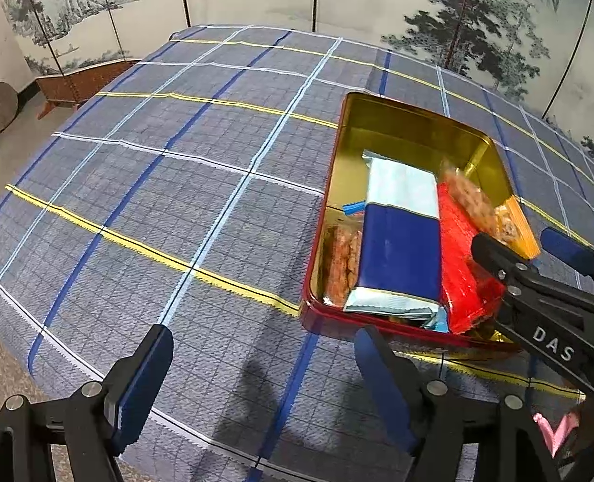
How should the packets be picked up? Grip them gently by the edges so the contents aren't crushed and the wrapping doesn't tear.
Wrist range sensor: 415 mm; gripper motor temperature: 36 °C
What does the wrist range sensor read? The wrist range sensor reads 415 mm.
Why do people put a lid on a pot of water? A lid keeps the heat in, so the water boils faster.
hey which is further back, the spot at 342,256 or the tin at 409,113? The tin.
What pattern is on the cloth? Checks of blue, yellow and white lines
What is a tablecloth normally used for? It is used to cover and protect a table, and to make it look nicer.
